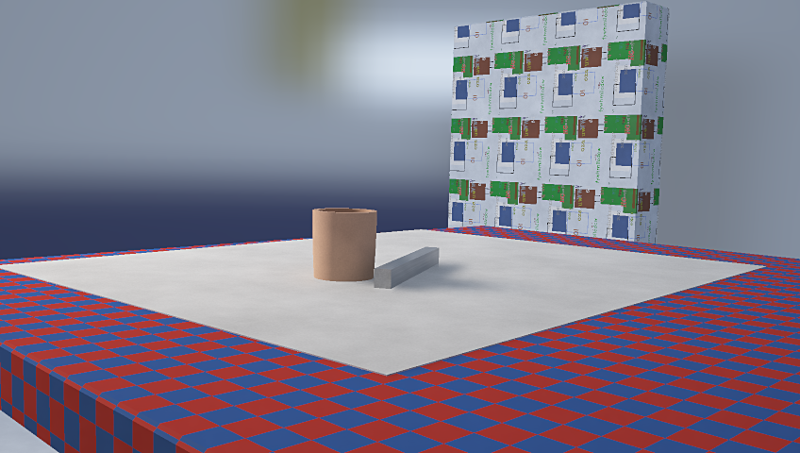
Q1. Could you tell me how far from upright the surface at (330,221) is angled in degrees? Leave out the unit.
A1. 0

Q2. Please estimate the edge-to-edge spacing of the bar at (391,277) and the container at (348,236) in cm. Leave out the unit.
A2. 1.0

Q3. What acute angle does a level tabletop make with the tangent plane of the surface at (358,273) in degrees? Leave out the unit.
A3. 86

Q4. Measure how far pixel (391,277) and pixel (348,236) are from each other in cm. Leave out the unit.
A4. 3.8

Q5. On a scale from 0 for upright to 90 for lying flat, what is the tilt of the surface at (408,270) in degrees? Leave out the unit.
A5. 0

